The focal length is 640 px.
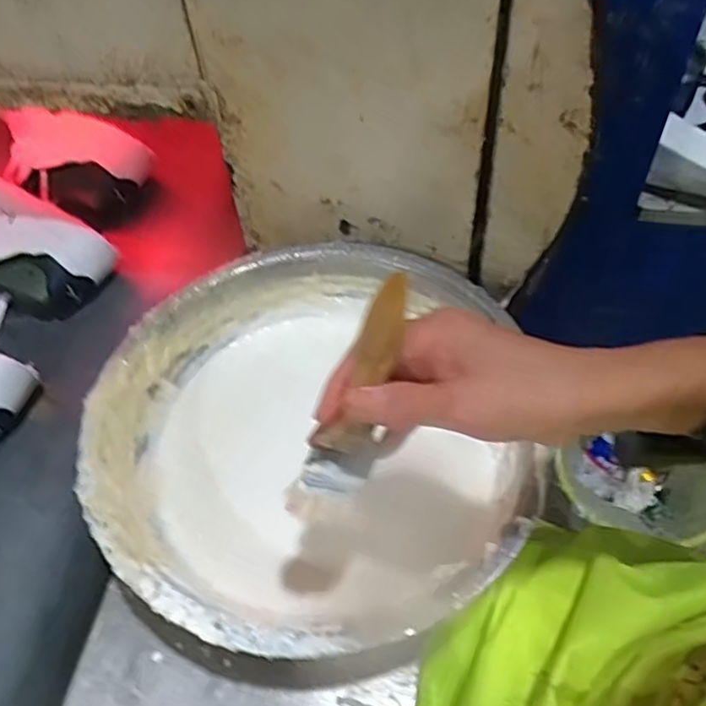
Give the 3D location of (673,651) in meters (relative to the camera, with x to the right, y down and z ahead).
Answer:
(0.184, 0.171, 0.367)

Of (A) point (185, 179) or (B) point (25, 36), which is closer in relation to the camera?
(B) point (25, 36)

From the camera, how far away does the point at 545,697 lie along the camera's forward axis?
416 mm

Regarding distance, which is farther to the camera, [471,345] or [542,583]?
[542,583]

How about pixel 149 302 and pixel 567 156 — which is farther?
pixel 149 302

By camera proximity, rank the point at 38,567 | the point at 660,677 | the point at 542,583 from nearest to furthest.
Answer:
the point at 660,677
the point at 542,583
the point at 38,567

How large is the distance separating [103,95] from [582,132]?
1.256 feet

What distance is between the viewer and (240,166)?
56.4cm

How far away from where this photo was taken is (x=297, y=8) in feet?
1.475

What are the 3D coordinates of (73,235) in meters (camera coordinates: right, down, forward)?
(-0.294, -0.124, 0.673)

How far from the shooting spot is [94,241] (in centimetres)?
68.1

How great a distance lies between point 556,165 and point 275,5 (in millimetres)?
242

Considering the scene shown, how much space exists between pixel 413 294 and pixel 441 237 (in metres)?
0.068

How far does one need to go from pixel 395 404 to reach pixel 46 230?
0.524m

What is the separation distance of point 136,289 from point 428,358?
0.524 m

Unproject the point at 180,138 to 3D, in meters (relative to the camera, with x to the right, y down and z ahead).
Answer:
(-0.206, -0.255, 0.764)

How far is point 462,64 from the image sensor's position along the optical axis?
451 millimetres

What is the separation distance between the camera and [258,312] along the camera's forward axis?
576 millimetres

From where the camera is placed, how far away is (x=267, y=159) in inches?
21.72

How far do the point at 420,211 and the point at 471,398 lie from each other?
0.308 metres

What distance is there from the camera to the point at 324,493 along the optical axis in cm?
34.2

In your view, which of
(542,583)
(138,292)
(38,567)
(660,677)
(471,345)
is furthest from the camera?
(138,292)

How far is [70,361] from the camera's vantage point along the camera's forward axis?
27.76 inches
